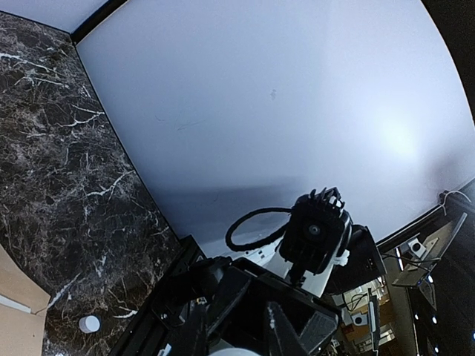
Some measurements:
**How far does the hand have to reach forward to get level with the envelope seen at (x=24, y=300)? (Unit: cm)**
7.2 centimetres in the pointing direction.

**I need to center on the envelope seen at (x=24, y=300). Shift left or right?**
The envelope seen at (x=24, y=300)? left.

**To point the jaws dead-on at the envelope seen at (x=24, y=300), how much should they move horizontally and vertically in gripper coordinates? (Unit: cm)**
The gripper should go 25.8 centimetres to the left and 13.7 centimetres down.

